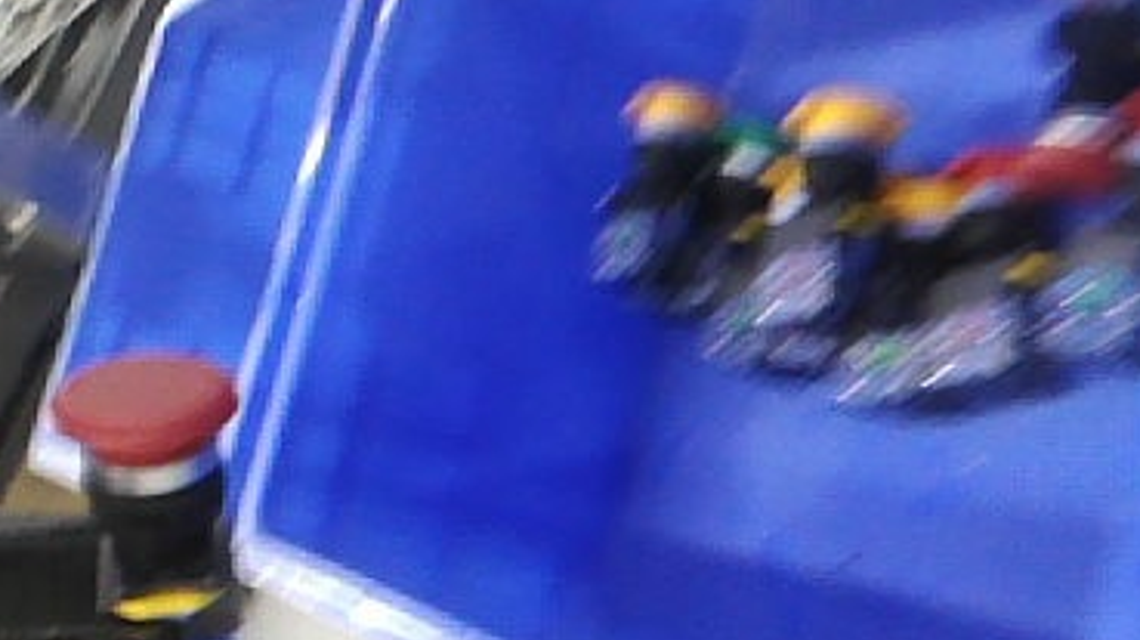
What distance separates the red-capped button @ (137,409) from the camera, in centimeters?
around 31 cm
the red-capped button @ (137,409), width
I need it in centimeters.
around 4 cm
